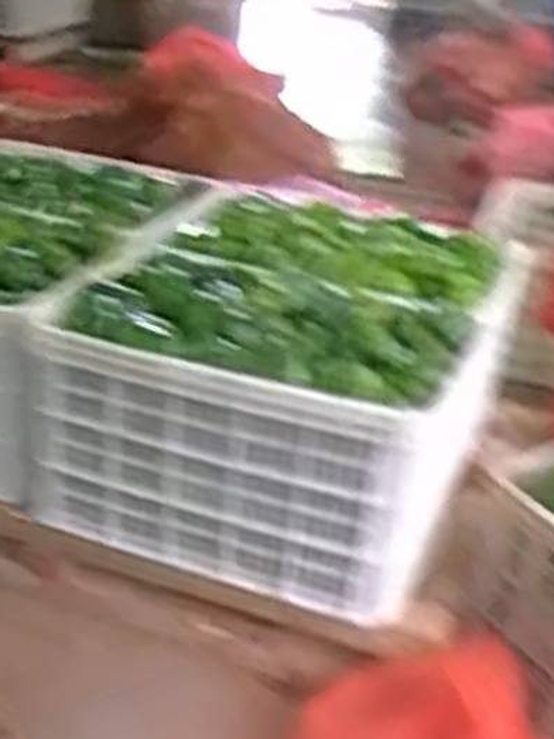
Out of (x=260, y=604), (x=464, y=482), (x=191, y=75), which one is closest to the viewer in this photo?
(x=260, y=604)

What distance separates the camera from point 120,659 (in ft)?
4.347

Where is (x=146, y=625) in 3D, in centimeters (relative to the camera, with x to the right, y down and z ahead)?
(-17.0, 33.3, 134.1)

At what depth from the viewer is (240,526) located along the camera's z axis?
1.255m

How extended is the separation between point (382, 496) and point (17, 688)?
537 mm

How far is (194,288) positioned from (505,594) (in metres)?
0.563

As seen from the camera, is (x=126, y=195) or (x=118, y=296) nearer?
(x=118, y=296)

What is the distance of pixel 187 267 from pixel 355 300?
0.734 ft

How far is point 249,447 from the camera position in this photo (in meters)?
1.197

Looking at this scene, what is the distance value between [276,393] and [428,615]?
37.8cm

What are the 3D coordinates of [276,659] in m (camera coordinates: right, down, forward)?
(0.001, 0.375, 1.337)

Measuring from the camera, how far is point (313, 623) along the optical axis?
1.301m

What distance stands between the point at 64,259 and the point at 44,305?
0.149 m

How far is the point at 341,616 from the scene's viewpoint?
1.281m

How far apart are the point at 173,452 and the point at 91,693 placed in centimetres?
34.1

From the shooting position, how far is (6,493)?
4.500 ft

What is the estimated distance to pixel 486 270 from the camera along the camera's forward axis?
1.598m

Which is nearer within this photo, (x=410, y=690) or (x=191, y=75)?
(x=410, y=690)

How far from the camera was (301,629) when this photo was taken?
1.306 m

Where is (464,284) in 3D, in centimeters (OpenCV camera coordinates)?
(24.9, -11.0, 148.0)

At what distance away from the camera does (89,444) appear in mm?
1292

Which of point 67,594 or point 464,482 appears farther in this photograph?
point 464,482

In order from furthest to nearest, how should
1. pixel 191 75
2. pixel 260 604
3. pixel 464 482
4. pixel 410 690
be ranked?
pixel 191 75 → pixel 464 482 → pixel 260 604 → pixel 410 690
